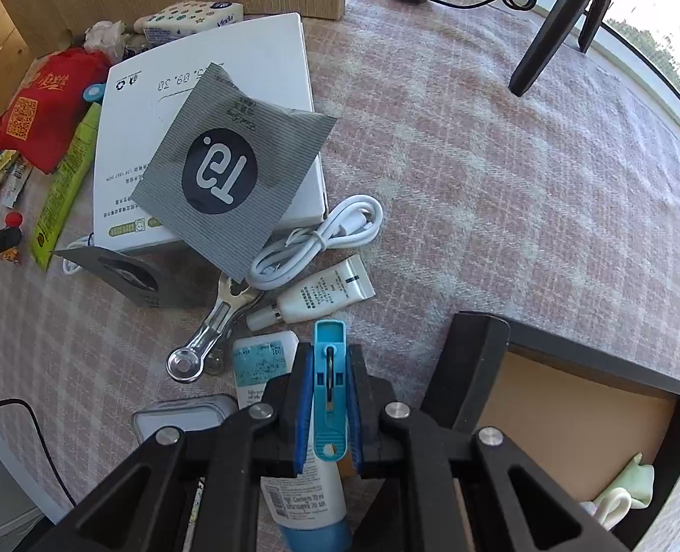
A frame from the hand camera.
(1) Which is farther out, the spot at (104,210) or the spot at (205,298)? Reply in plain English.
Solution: Probably the spot at (205,298).
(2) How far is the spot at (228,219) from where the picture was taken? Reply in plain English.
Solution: Around 0.118 m.
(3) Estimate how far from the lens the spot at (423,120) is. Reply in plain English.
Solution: Close to 0.171 m.
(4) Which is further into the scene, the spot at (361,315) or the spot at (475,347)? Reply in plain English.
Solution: Probably the spot at (361,315).
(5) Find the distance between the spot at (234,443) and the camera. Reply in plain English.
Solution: Roughly 0.062 m from the viewpoint.
